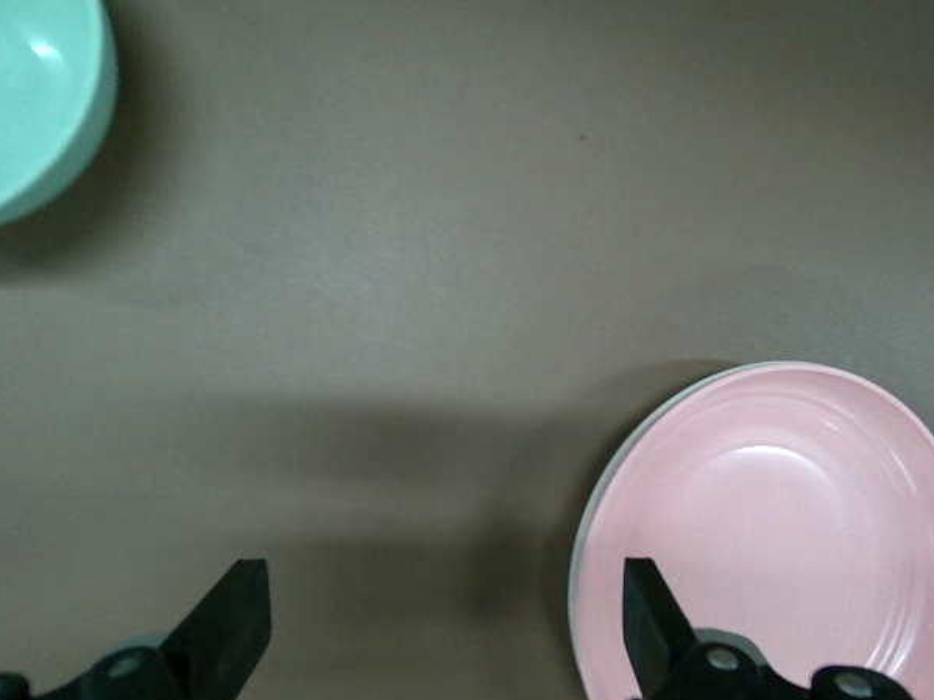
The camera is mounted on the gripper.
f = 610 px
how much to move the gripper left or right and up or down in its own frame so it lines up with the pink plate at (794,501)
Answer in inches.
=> 6.3 inches to the right, then 1.0 inches down
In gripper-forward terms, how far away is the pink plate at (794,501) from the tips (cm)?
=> 12.3 centimetres
